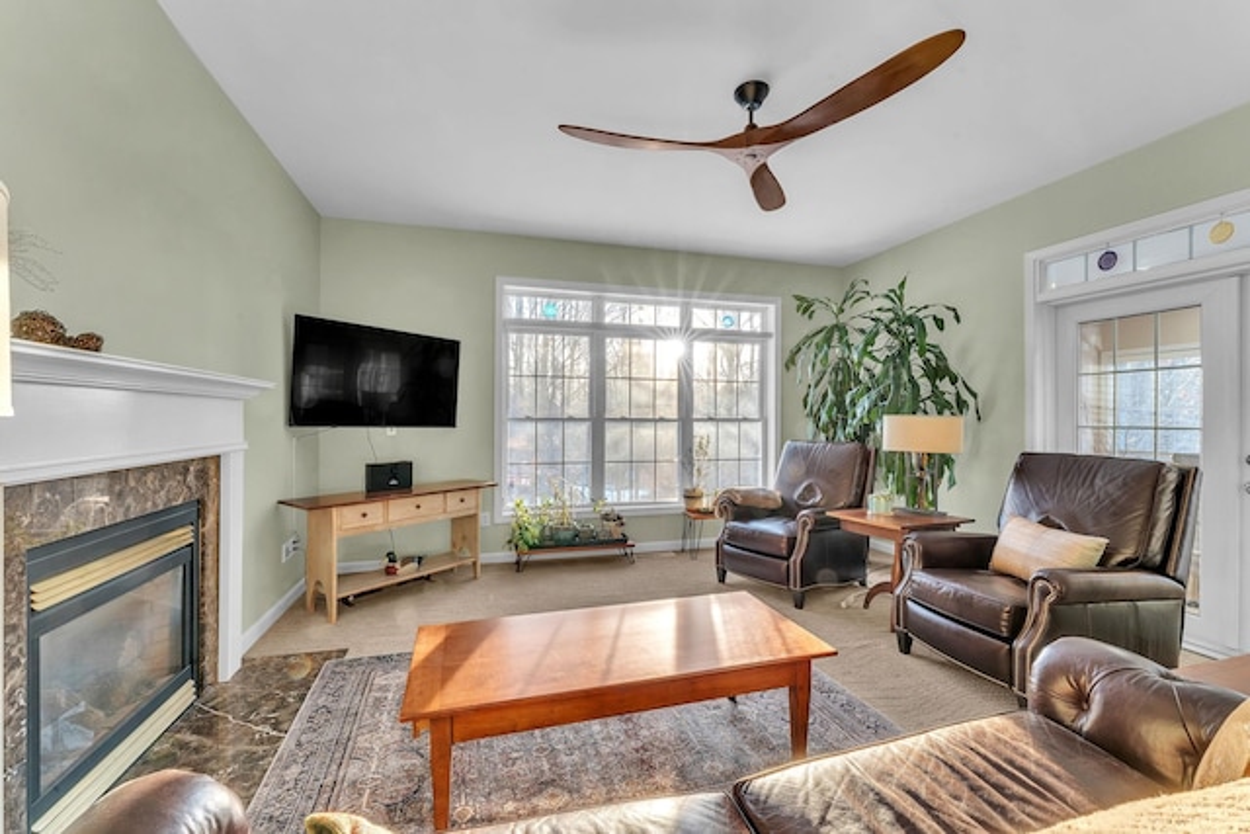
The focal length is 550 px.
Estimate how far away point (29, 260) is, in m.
1.493
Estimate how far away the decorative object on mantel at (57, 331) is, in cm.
136.7
